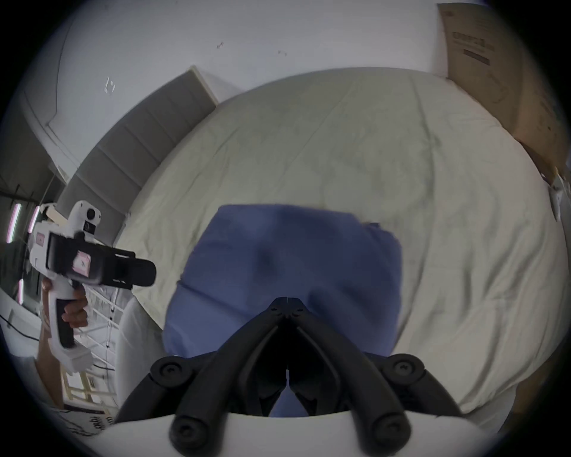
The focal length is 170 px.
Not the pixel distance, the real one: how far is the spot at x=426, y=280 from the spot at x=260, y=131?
Somewhere around 17.2 in.
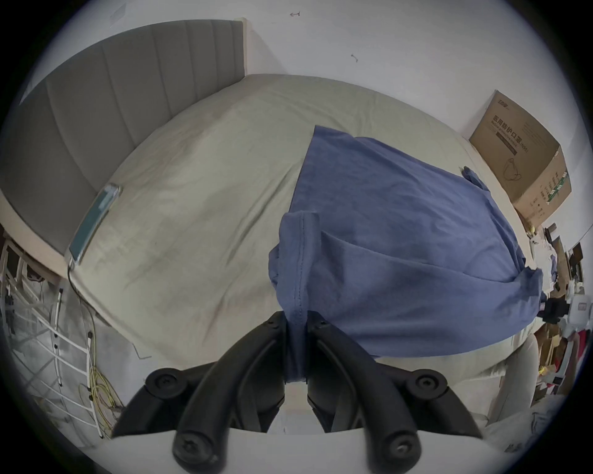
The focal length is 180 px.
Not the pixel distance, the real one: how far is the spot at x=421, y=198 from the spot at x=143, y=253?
Somewhere around 16.3 in.
